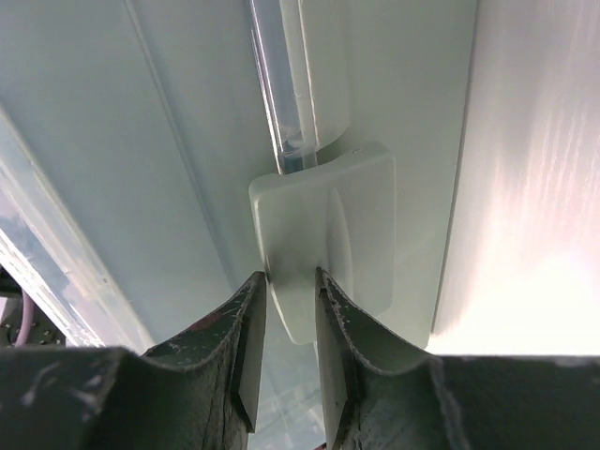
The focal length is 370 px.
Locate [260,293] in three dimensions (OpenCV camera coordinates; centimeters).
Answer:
(-1.4, 2.2, 12.5)

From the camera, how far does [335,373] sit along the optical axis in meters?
0.081

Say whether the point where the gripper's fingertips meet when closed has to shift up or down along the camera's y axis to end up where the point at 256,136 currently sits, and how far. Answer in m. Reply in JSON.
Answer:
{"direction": "up", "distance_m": 0.055}

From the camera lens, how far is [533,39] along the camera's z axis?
153 mm

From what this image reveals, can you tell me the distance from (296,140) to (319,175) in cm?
1.7

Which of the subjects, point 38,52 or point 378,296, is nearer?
point 38,52

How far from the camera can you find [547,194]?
17.8 centimetres

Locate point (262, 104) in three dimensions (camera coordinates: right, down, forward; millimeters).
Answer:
(-14, -46, 136)

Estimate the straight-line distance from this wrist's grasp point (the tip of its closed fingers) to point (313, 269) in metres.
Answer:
0.011

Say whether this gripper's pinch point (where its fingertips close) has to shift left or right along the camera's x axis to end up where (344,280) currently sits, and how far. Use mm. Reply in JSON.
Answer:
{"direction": "right", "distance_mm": 23}

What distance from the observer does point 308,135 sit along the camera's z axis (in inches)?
5.58

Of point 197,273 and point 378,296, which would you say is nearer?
point 197,273

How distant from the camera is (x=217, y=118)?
133 millimetres

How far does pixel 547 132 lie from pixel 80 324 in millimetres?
218

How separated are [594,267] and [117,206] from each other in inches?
8.42

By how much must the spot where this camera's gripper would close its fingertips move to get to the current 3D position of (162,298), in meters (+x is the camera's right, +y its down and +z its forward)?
(-0.054, 0.010, 0.006)

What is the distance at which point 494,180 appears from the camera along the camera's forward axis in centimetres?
20.1

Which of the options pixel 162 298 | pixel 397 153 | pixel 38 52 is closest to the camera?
pixel 38 52

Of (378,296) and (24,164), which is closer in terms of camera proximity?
(24,164)

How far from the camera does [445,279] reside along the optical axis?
0.274m

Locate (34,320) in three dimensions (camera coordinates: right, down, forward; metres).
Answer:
(-0.269, 0.093, 0.367)

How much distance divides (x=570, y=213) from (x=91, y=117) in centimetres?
20.6

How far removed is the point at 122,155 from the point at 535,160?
18.3 cm

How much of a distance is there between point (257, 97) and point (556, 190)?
147mm

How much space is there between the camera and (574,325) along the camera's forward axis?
0.198 m

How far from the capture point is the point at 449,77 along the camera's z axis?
176 mm

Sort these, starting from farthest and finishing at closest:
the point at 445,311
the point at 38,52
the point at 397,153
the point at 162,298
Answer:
1. the point at 445,311
2. the point at 397,153
3. the point at 162,298
4. the point at 38,52
